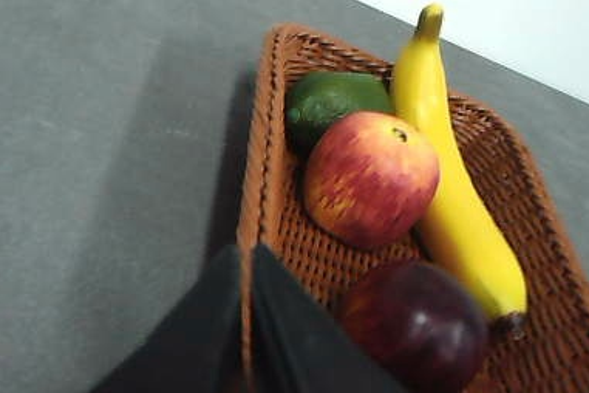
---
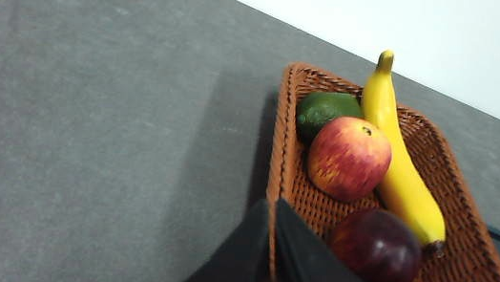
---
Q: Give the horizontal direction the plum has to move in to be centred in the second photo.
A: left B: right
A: A: left
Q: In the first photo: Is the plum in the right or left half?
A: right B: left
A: A: right
